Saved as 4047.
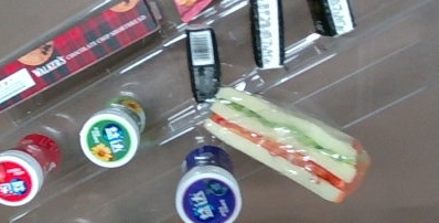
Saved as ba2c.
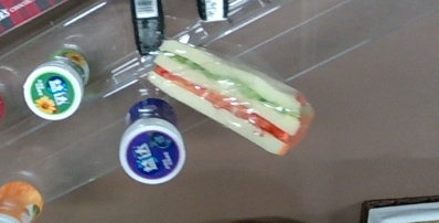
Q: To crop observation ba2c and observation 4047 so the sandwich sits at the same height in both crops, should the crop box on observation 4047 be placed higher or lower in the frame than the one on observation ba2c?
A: Lower.
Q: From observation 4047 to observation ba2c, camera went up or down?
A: Down.
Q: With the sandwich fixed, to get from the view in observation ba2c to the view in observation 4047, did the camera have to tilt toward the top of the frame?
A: Yes.
